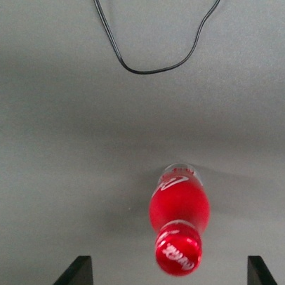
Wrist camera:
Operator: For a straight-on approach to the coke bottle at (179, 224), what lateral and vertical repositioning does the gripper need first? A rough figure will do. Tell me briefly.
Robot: Move 1 cm right and 2 cm up.
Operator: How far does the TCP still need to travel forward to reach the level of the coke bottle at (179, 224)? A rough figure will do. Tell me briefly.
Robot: About 1 cm, forward only.
